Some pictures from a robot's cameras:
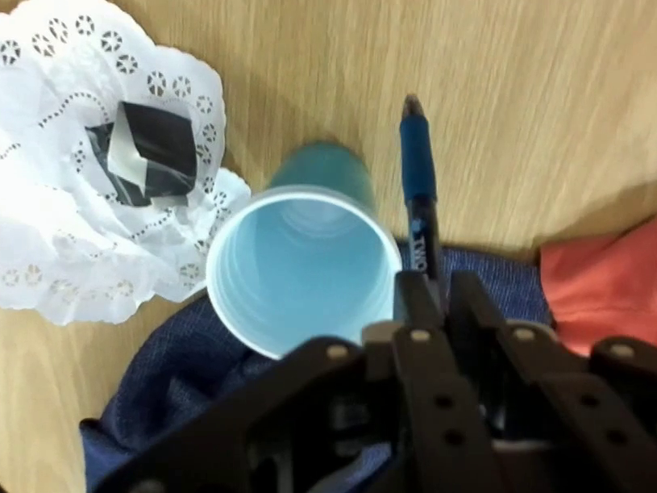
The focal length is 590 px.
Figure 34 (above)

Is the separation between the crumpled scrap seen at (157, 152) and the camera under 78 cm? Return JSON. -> {"answer": true}
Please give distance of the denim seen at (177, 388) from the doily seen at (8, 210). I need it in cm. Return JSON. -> {"answer_cm": 16.6}
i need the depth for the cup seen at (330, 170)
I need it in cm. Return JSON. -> {"answer_cm": 32.0}
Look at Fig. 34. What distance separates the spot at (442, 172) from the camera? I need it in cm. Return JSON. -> {"answer_cm": 39.1}
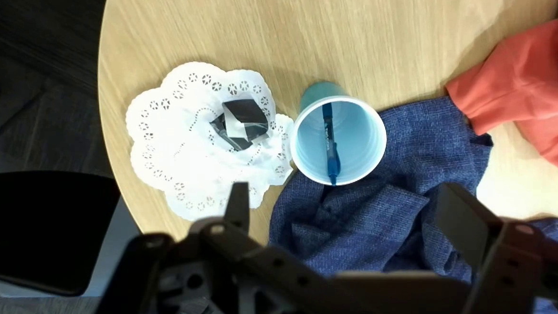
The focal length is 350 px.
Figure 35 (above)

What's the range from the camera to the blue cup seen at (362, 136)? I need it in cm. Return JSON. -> {"answer_cm": 39.7}
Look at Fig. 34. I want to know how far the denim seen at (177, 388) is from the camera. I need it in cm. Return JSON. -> {"answer_cm": 41.1}
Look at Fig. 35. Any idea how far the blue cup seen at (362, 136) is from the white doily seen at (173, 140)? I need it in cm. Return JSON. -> {"answer_cm": 23.8}
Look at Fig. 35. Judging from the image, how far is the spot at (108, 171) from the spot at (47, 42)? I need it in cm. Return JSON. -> {"answer_cm": 48.0}
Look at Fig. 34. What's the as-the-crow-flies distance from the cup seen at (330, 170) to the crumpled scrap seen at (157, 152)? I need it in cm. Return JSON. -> {"answer_cm": 10.3}
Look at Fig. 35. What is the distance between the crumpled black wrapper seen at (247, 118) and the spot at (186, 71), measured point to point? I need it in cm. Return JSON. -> {"answer_cm": 9.6}
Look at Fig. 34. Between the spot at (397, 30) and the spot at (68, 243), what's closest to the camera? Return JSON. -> {"answer": "spot at (397, 30)"}
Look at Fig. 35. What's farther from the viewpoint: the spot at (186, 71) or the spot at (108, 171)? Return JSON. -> {"answer": "spot at (108, 171)"}
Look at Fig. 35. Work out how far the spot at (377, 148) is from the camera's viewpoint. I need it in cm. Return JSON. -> {"answer_cm": 36.4}
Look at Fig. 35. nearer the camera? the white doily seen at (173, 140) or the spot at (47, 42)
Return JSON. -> {"answer": "white doily seen at (173, 140)"}
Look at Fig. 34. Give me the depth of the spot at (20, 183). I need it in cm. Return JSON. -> {"answer_cm": 37.9}
